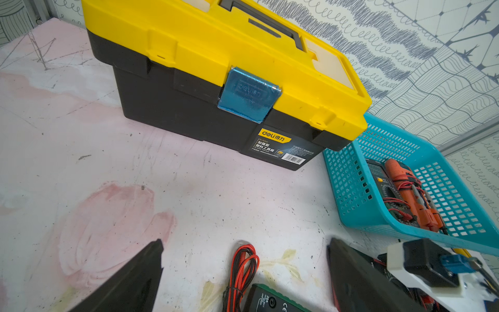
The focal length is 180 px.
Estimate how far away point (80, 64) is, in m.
0.31
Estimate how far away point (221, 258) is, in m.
0.23
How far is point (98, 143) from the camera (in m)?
0.25
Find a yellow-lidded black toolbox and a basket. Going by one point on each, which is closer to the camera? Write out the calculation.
Yellow-lidded black toolbox: at (224, 76), depth ≈ 19.8 cm
Basket: at (385, 142), depth ≈ 45.6 cm
Compare the depths: 19.8 < 45.6
Closer to the camera: yellow-lidded black toolbox
